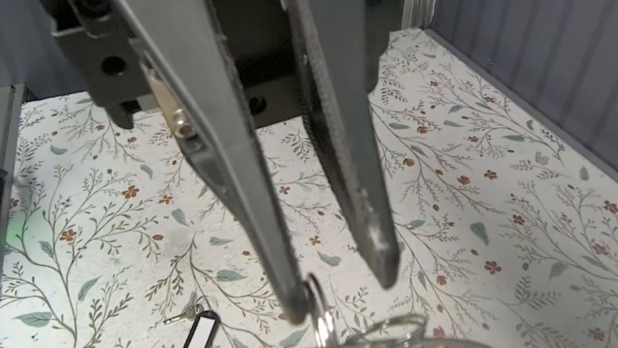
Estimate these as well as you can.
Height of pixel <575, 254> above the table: 0.000 metres
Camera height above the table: 0.390 metres
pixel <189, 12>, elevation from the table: 0.349 metres
